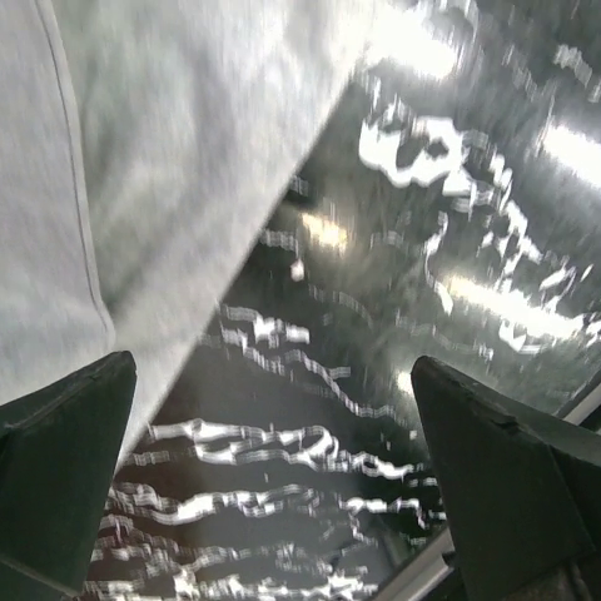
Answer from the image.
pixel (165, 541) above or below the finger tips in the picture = below
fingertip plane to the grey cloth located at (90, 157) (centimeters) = 5.8
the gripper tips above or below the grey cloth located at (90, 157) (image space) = below
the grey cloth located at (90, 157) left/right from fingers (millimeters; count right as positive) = -61
